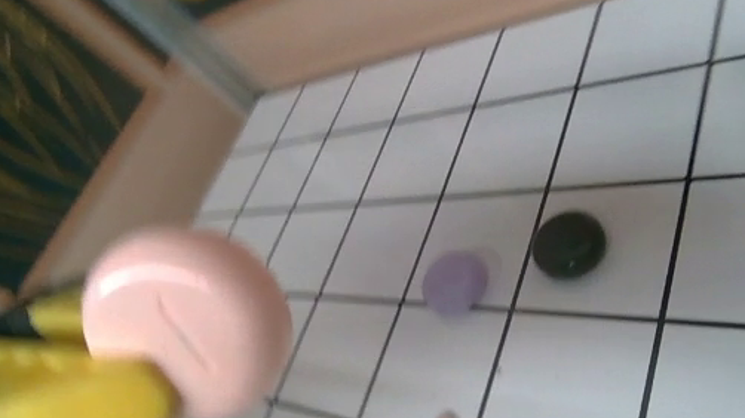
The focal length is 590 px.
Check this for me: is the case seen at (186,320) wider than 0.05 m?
no
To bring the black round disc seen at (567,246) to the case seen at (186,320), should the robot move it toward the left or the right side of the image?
left
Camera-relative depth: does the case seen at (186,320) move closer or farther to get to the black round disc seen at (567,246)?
farther
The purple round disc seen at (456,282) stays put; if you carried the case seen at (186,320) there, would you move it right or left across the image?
right
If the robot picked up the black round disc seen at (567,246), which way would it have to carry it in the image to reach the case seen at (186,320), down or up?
down
